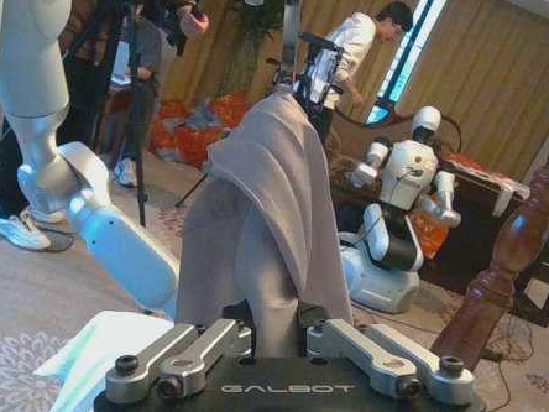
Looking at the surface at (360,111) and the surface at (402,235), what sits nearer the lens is the surface at (402,235).
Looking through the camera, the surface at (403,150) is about 2.82 m away.
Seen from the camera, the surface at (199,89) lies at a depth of 4.85 m.
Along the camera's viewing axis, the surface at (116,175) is 2.96 m out.
